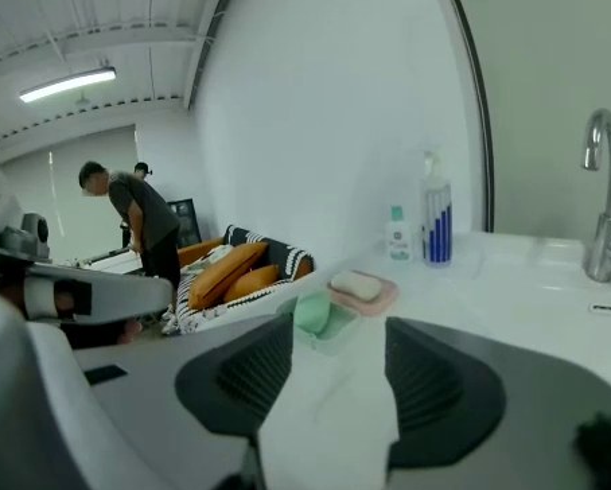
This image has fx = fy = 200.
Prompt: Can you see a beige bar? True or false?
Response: true

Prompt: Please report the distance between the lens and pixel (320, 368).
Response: Looking through the camera, pixel (320, 368) is about 21.2 cm away.

